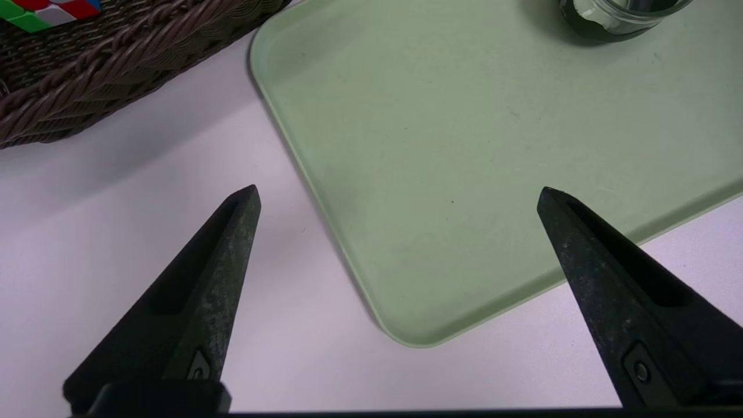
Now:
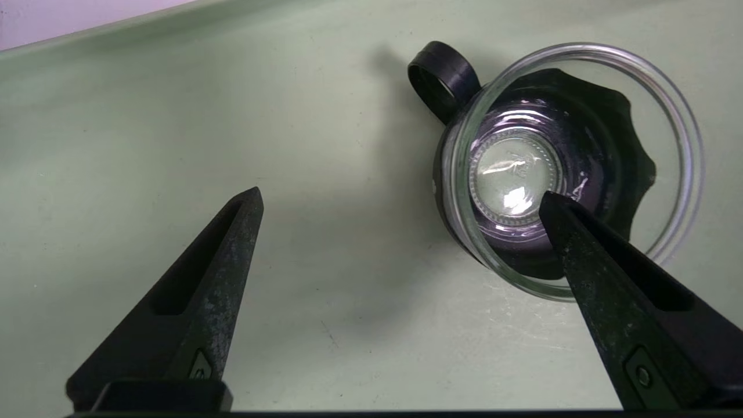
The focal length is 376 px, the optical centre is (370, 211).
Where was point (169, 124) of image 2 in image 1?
[402, 17]
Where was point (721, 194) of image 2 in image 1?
out of view
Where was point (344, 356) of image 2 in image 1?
[524, 125]
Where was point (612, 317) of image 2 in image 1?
on the gripper
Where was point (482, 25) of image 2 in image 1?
out of view
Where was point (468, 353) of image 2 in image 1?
[596, 110]
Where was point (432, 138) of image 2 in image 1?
out of view
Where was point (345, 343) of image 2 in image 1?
[523, 118]
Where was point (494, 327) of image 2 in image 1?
[609, 92]
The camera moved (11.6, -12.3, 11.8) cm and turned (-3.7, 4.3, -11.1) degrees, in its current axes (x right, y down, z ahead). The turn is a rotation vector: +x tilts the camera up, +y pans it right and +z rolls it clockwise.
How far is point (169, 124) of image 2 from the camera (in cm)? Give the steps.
In image 1: (402, 17)
Lens distortion: small
Corrected for the turn = (402, 17) rotated by (3.7, -4.3, 11.1) degrees = (415, -6)
Disparity in x = 415 − 169 = 246 px
Pixels from centre = 415 − 370 = 45 px
Depth = (focal length × move right − pixels from centre × move ahead) / disparity = (376 × 11.6 − 45 × 11.8) / 246 = (4361.6 − 531) / 246 = 3830.6 / 246 = 15.6 cm
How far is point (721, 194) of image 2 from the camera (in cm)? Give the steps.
In image 1: out of view, so can't triangulate
Depth ≈ 16.2 cm
